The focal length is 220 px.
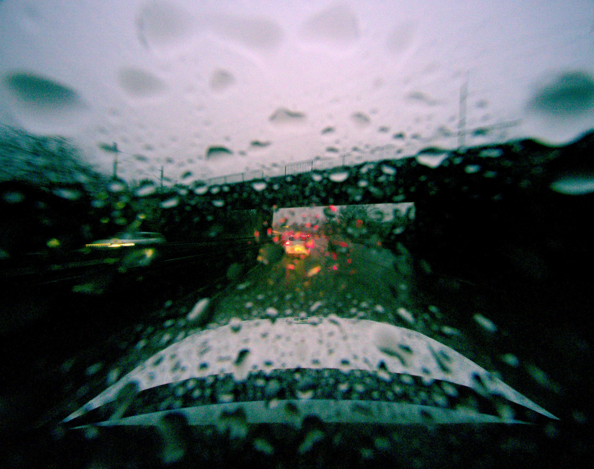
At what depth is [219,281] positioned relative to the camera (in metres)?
7.01

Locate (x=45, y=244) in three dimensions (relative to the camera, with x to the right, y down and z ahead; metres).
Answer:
(-21.08, 0.92, 18.34)

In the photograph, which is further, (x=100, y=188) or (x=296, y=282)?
(x=100, y=188)

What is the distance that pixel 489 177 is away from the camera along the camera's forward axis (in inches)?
478

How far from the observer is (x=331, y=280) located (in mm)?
7175

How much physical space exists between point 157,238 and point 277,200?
36.6 feet

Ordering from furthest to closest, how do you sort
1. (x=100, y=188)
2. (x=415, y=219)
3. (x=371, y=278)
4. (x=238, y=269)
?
(x=100, y=188) > (x=415, y=219) > (x=238, y=269) > (x=371, y=278)

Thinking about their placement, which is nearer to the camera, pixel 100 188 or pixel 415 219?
pixel 415 219

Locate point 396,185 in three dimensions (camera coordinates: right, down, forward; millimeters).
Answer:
(6415, -3186, 14946)

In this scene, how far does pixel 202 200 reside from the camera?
27.0 metres

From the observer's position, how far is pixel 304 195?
19.4m

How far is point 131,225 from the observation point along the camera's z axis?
26.9 meters

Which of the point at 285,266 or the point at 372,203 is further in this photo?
the point at 372,203

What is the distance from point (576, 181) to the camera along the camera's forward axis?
9574mm

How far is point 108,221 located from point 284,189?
71.6ft

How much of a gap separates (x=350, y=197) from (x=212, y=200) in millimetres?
16193

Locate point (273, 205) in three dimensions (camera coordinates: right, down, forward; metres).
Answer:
(-3.56, -3.39, 28.08)

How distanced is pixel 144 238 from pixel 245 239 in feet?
25.1

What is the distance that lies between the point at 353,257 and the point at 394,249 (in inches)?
268

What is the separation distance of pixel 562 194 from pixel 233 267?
14.8 metres

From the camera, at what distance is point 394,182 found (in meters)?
14.9

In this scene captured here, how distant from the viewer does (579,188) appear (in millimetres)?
9563

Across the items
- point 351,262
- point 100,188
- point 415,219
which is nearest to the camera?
point 351,262
